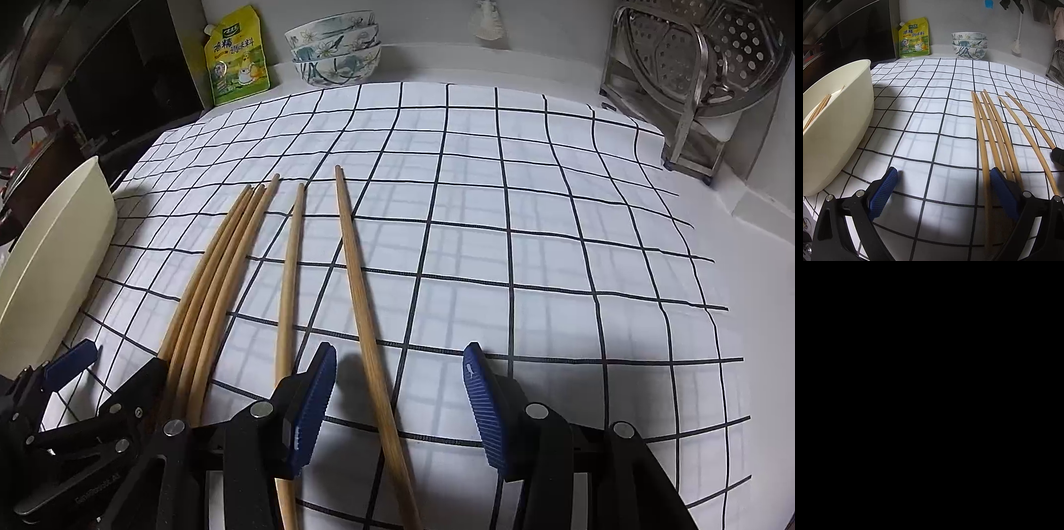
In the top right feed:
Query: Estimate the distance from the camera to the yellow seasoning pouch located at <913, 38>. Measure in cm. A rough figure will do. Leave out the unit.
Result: 39
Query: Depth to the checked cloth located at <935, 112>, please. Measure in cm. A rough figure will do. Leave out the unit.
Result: 18
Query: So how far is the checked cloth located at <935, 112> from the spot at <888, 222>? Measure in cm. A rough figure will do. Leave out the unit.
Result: 15
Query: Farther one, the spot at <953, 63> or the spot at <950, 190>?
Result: spot at <953, 63>
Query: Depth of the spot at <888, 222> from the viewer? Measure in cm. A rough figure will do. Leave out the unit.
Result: 8
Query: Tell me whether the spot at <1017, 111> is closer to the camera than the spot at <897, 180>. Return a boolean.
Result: False
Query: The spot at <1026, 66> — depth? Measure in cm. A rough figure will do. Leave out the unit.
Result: 36
